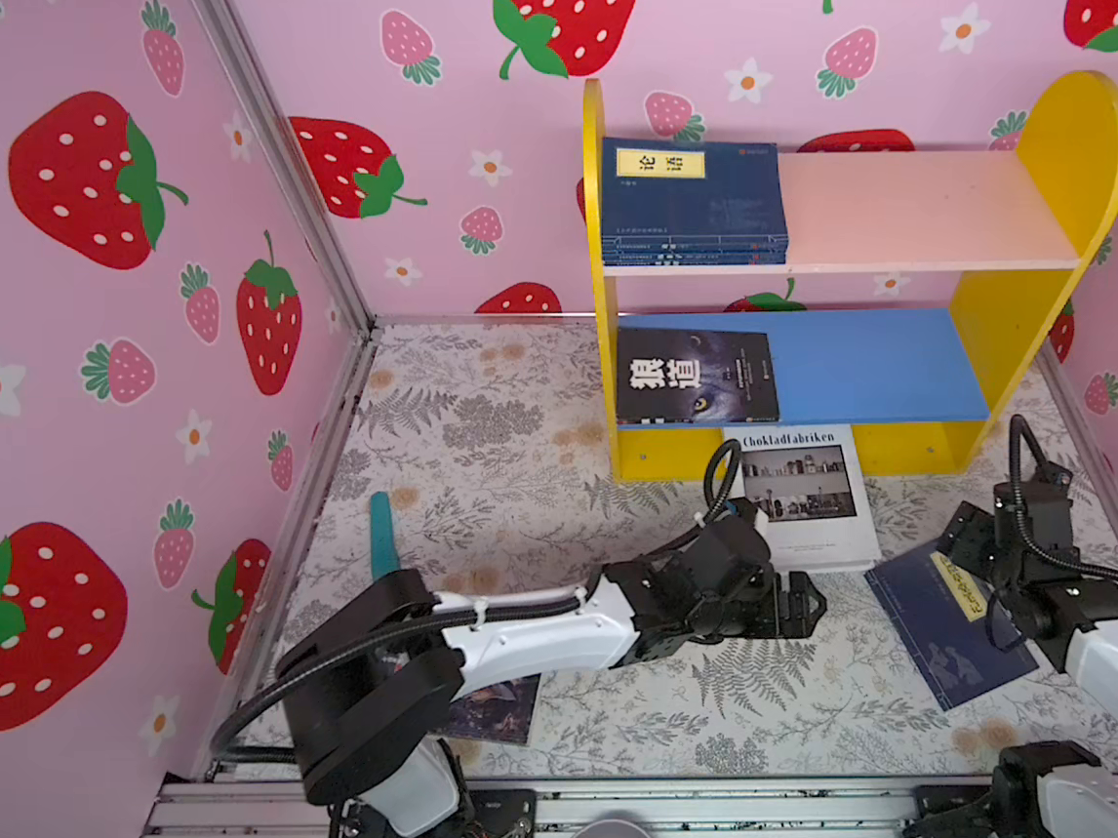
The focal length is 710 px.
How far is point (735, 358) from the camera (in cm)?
97.4
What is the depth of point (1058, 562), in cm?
63.4
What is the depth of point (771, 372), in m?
0.961
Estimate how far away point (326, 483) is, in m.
1.051
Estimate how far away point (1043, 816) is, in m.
0.642
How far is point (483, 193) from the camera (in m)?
1.074
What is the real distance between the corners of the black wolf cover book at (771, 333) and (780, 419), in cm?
13.8
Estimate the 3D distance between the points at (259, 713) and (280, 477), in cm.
71.8
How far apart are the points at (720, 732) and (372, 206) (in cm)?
90.0
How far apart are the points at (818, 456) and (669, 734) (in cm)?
41.2
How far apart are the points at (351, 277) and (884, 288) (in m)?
0.910
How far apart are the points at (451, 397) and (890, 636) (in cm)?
73.3
